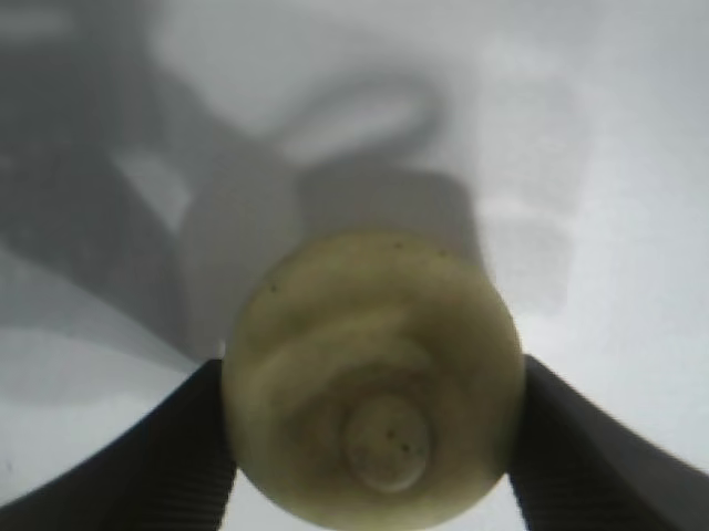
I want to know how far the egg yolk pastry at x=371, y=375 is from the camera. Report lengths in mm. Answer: ~93 mm.
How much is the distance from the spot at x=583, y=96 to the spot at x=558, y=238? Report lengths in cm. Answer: ~3.3 cm.
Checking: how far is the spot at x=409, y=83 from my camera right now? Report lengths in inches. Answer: ~4.9 in.
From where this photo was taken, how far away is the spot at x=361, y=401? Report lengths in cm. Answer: ~9.2 cm.
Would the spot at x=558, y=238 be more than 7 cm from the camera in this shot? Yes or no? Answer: Yes.
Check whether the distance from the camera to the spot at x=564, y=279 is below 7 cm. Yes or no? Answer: No.
